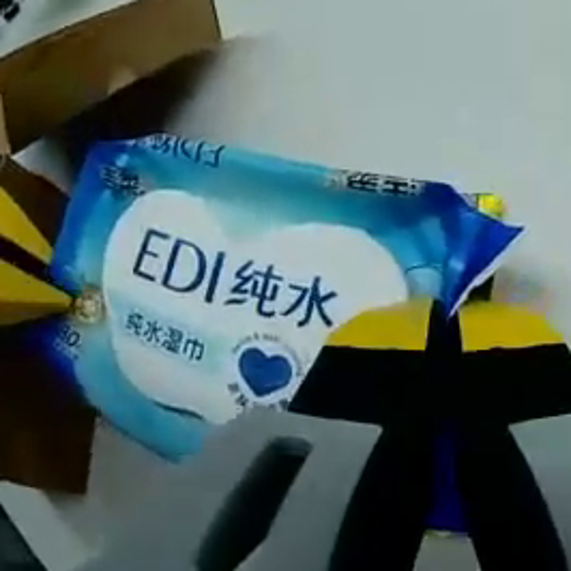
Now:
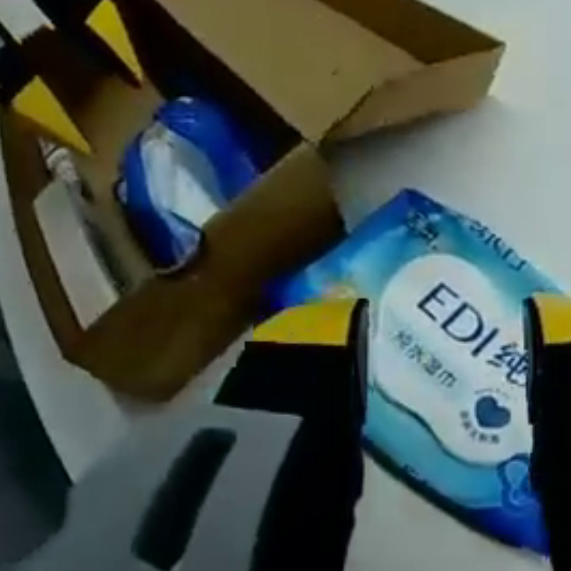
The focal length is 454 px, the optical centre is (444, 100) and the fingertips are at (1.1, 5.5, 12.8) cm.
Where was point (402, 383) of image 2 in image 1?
[154, 378]
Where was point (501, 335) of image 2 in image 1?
[230, 260]
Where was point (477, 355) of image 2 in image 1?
[213, 299]
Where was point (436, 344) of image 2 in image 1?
[167, 310]
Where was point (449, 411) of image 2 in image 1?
[215, 389]
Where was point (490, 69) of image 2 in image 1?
[208, 6]
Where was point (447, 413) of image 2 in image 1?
[214, 393]
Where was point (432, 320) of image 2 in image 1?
[152, 282]
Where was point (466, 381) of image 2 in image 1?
[216, 341]
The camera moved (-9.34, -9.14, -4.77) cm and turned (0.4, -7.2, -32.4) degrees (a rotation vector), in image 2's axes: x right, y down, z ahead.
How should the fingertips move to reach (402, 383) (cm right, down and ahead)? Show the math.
In image 1: (154, 378)
Lens distortion: too large to triangulate
Estimated depth ~ 16.4 cm
Right of the camera ~ -1.8 cm
Down from the camera ~ 11.9 cm
Offset = (right, down, depth) - fingertips = (-1.8, 11.9, 16.4) - (1.1, 5.5, 12.8) = (-2.9, 6.4, 3.6) cm
Between the fingers? no
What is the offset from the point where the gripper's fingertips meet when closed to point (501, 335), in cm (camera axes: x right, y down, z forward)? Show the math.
In image 1: (230, 260)
Lens distortion: too large to triangulate
Estimated depth ~ 18.1 cm
Right of the camera ~ 2.5 cm
Down from the camera ~ 10.4 cm
Offset = (right, down, depth) - fingertips = (2.5, 10.4, 18.1) - (1.1, 5.5, 12.8) = (1.4, 4.9, 5.3) cm
Between the fingers? no
